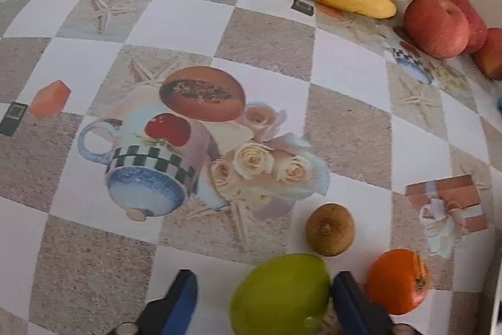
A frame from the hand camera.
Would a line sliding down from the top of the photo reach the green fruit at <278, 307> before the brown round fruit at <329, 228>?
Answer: no
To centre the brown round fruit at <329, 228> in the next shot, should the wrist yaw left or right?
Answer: right
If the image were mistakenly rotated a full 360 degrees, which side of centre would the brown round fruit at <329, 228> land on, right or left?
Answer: right
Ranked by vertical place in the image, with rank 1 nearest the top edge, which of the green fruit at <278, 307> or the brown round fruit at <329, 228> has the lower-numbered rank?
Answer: the brown round fruit
